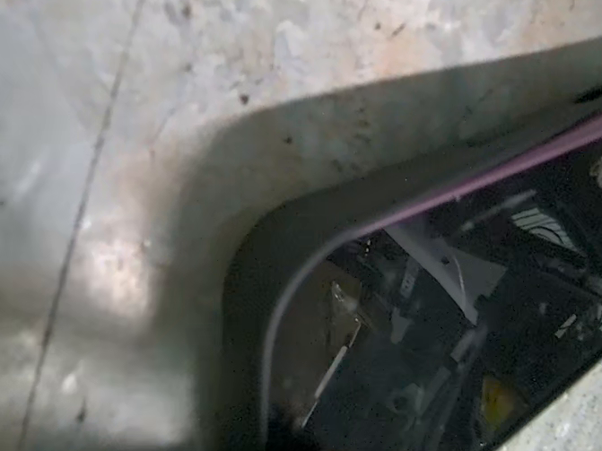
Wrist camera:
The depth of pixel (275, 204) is 9 centimetres.
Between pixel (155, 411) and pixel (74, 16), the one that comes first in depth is pixel (74, 16).
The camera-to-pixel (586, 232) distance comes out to 14 centimetres.
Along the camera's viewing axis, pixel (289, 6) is 8 centimetres out.
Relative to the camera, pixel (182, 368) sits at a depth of 9 centimetres.
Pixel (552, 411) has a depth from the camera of 19 centimetres.
